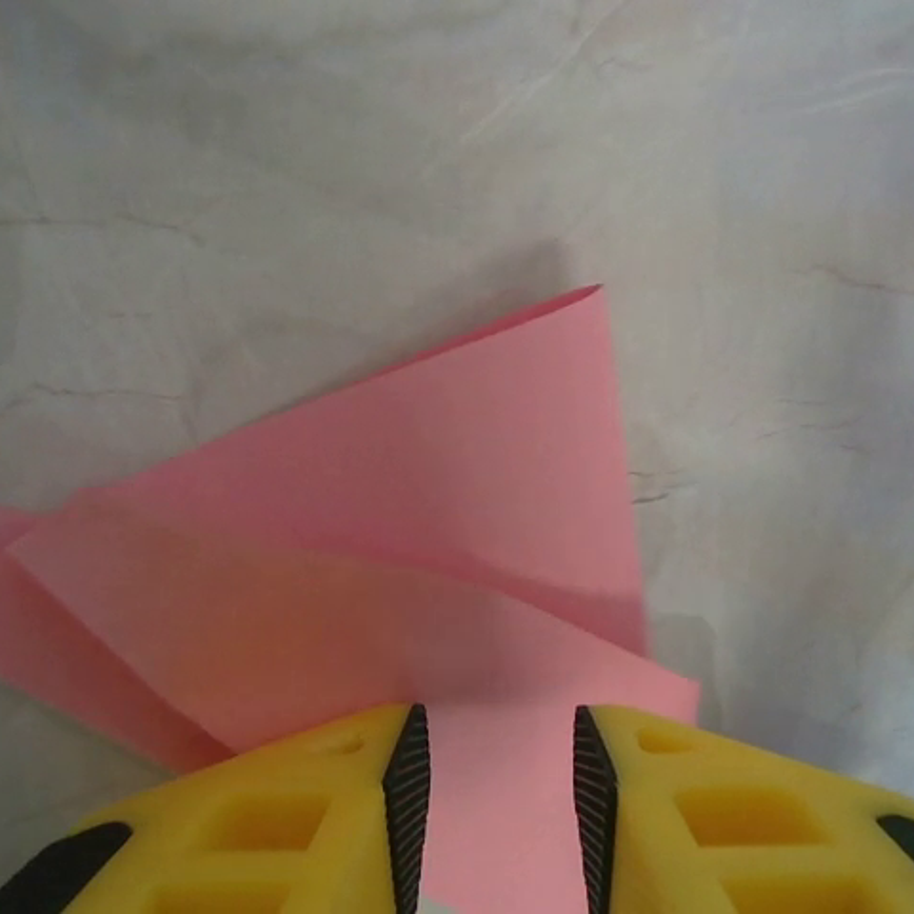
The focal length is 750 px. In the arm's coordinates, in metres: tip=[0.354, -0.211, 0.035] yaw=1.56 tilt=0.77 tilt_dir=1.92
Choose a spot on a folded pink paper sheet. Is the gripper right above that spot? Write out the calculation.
Folded pink paper sheet: at (372, 534)
Where the gripper would land: (431, 699)
Gap right in the image: about -0.009 m
Gap up in the image: about 0.026 m
Image right, in the arm's axes = (cos(yaw), sin(yaw)) = (cos(1.56), sin(1.56)) = (0.011, 1.000)
Image up, in the arm's axes = (-sin(yaw), cos(yaw)) = (-1.000, 0.011)
Move = gap right * image right + gap up * image up = -0.009 * (0.011, 1.000) + 0.026 * (-1.000, 0.011) = (-0.026, -0.009) m
Goal = tip + move = (0.354, -0.211) + (-0.026, -0.009) = (0.328, -0.220) m
Distance to move = sqrt((-0.026)^2 + (-0.009)^2) = 0.028 m
Lined up (within 0.02 m)? 0.028 >= 0.02, so no
